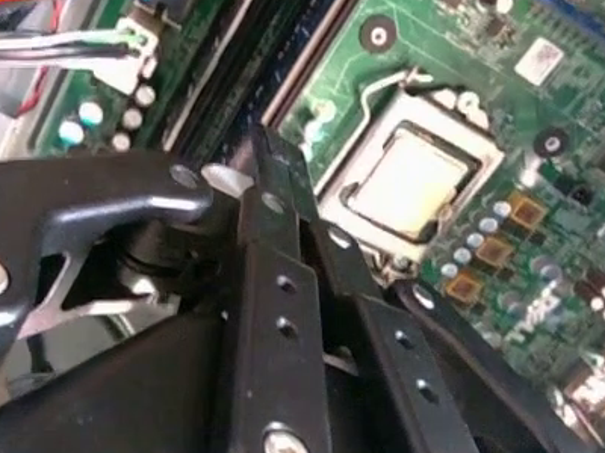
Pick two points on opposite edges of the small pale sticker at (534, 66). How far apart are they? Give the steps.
True span ≈ 1.4 cm
Opposite edges: (525, 79), (553, 44)
Span in the image = √((553 - 525)² + (79 - 44)²) = 45 px
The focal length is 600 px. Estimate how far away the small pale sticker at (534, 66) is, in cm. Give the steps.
Depth = focal length × true span / span in the image = 600 × 1.4 / 45 = 18.7 cm
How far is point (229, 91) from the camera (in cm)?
19.3
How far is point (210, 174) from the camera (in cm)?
13.2
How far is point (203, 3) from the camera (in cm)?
18.6
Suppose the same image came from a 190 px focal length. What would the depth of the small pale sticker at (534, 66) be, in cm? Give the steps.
Depth = focal length × true span / span in the image = 190 × 1.4 / 45 = 5.9 cm
